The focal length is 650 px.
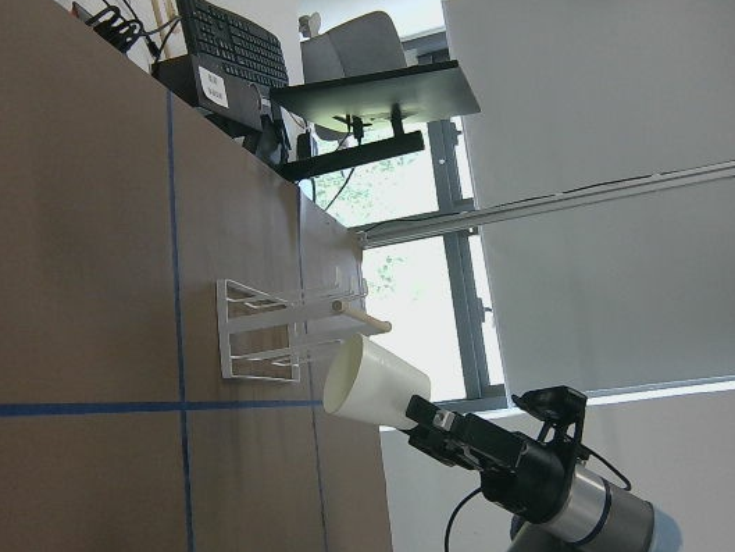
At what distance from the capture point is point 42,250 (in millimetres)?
584

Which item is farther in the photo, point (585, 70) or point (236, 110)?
point (585, 70)

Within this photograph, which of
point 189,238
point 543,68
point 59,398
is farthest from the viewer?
point 543,68

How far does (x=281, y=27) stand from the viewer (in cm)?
161.5

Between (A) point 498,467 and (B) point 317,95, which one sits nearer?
(A) point 498,467

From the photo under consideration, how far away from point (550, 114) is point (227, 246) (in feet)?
7.08

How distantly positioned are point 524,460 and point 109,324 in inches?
17.00

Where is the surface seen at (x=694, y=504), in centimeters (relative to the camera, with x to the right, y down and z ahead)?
(116.4, 81.3, 223.3)

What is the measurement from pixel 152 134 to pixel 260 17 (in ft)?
2.67

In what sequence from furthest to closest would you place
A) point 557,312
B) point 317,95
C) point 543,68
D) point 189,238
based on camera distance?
point 543,68 → point 557,312 → point 317,95 → point 189,238

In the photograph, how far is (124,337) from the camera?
671mm

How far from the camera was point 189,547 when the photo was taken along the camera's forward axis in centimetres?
71.3

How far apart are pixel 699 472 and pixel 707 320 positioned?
568 millimetres

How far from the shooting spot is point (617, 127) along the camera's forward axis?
264.7 cm

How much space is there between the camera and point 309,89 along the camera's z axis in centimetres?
107.2

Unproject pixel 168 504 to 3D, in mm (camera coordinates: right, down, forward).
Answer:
(-210, 242, 689)

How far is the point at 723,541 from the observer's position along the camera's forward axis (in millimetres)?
2190

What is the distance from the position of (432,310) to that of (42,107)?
2.39 meters

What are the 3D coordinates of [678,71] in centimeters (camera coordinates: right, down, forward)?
(127.1, -83.5, 260.5)

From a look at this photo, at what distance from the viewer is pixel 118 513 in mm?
615

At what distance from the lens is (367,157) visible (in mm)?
1317

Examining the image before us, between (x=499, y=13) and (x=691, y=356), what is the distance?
1.67 m

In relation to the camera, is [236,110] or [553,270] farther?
[553,270]
